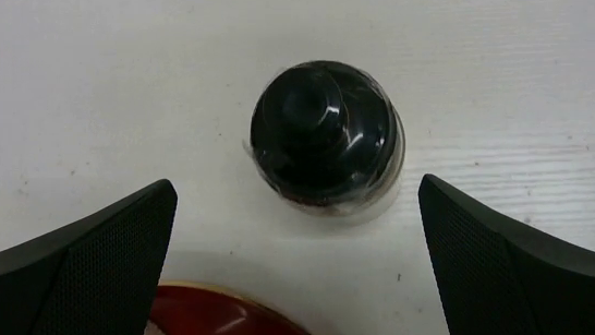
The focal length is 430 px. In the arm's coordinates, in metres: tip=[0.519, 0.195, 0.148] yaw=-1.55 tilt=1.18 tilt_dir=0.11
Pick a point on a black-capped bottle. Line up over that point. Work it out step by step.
Black-capped bottle: pixel (325, 133)
Where the gripper would land: (301, 191)
Gap right in the picture: about 0.013 m
Gap up in the picture: about 0.014 m
Picture right, in the arm's axes = (cos(yaw), sin(yaw)) = (cos(-1.55), sin(-1.55)) = (0.021, -1.000)
Picture up, in the arm's axes = (-sin(yaw), cos(yaw)) = (1.000, 0.021)
Move = gap right * picture right + gap up * picture up = 0.013 * (0.021, -1.000) + 0.014 * (1.000, 0.021) = (0.014, -0.013) m
Target = tip + move = (0.519, 0.195) + (0.014, -0.013) = (0.533, 0.182) m
Length of the move = sqrt(0.014^2 + (-0.013)^2) = 0.019 m
Lined up already (within 0.02 m)? 0.019 < 0.02, so yes
